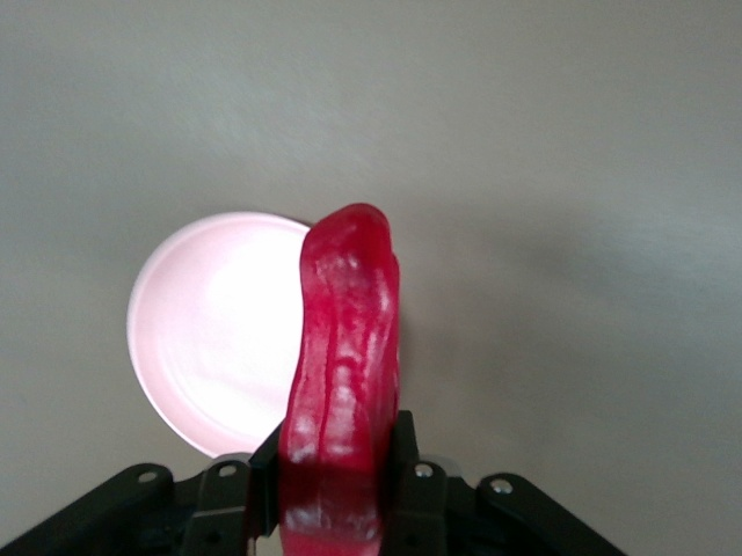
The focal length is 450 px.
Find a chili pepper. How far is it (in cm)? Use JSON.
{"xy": [342, 359], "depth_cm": 11.9}
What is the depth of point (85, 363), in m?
0.374
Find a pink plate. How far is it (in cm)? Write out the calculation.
Location: (209, 336)
Edges: (205, 454), (221, 214)
Size in the image = sqrt((221 - 205)^2 + (454 - 214)^2) = 241 px
Actual size ≈ 18.6 cm
Distance = focal length * actual size / size in the image = 450 * 18.6 / 241 = 34.7 cm
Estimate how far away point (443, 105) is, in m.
0.303
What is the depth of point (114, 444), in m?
0.389
